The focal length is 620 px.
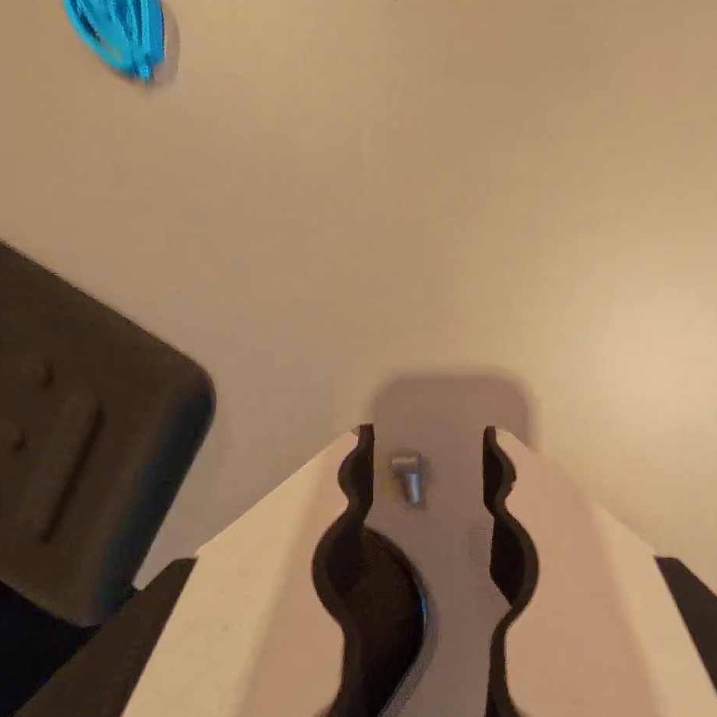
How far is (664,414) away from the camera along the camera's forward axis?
0.169 meters

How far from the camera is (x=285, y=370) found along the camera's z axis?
0.205 m

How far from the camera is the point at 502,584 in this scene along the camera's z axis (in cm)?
10.5

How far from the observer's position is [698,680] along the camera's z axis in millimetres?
63

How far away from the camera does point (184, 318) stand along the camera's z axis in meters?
0.217

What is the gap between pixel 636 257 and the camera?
6.91 inches

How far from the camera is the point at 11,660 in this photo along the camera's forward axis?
231 millimetres
